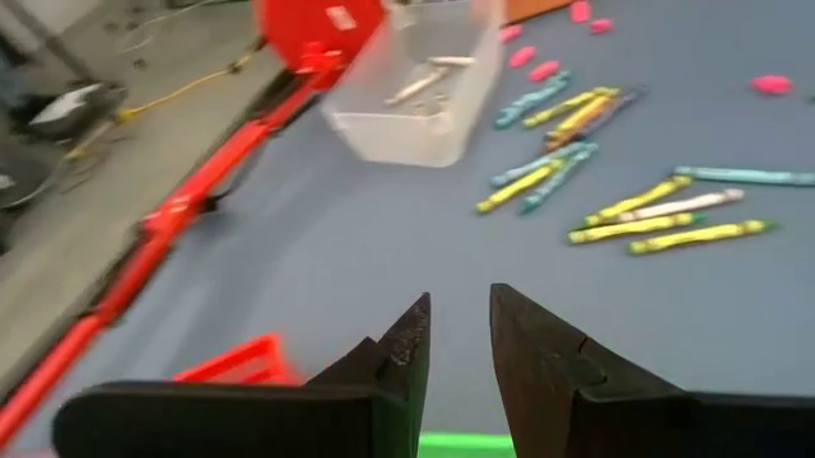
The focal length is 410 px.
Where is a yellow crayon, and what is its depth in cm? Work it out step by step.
Position in the image: (532, 178)
Edges: (477, 211), (564, 160)
Size in pixels = √((564 − 477)² + (211 − 160)²) = 101 px
Real size ≈ 8.6 cm
Distance from the camera = focal length × real size ÷ size in pixels = 410 × 8.6 ÷ 101 = 34.9 cm
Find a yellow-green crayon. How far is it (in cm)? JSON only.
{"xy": [660, 223], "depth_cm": 28.6}
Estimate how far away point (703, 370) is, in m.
0.233
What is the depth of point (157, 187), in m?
2.227
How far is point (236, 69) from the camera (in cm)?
280.3
